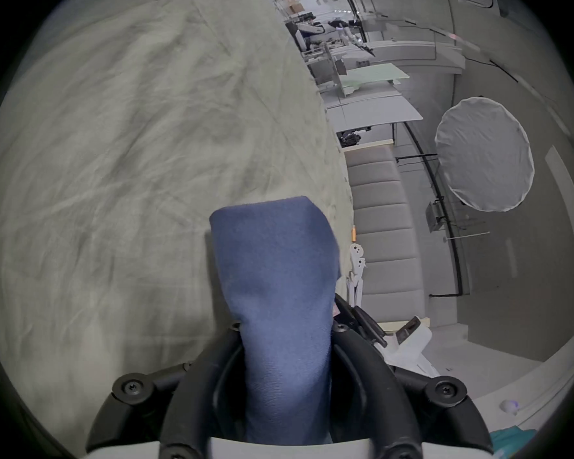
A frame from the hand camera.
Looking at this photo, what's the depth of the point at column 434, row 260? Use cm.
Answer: Depth: 521.0 cm.
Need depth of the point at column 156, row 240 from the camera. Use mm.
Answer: It's roughly 74 mm from the lens.
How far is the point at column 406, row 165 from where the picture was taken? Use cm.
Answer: I'd estimate 698.9 cm.
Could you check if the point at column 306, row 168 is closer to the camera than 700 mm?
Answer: yep
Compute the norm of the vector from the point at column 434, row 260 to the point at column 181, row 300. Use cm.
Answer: Around 750.8 cm, point to point.
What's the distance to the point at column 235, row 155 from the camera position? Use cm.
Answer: About 13.3 cm from the camera.
